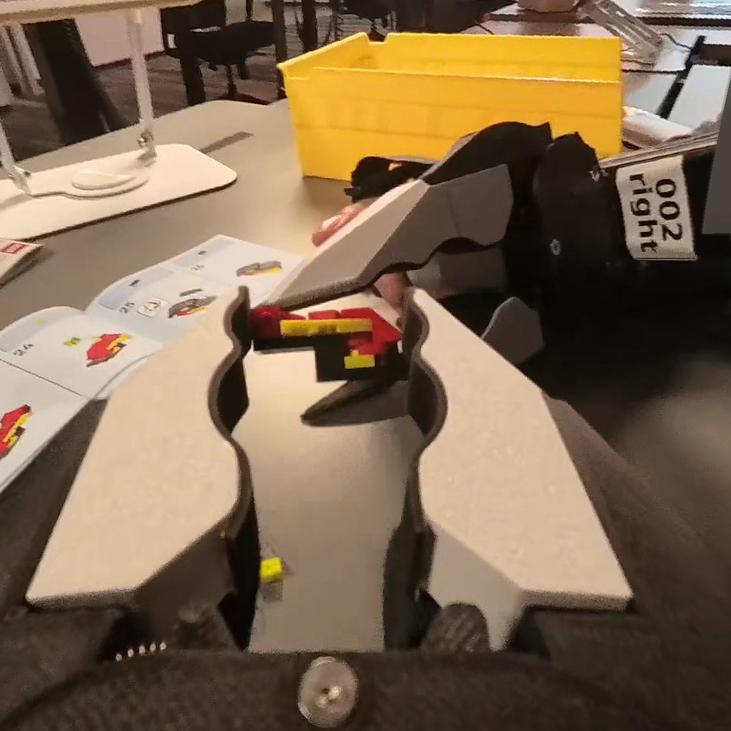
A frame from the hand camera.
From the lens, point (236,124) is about 66.0 cm away.
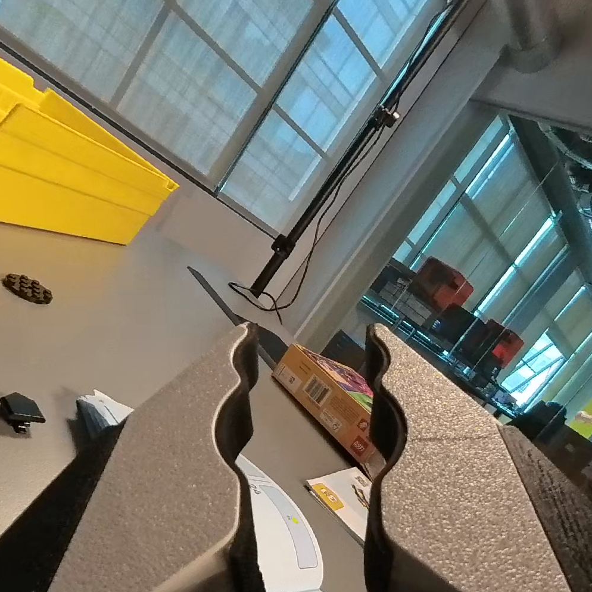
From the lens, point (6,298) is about 32.5 cm away.
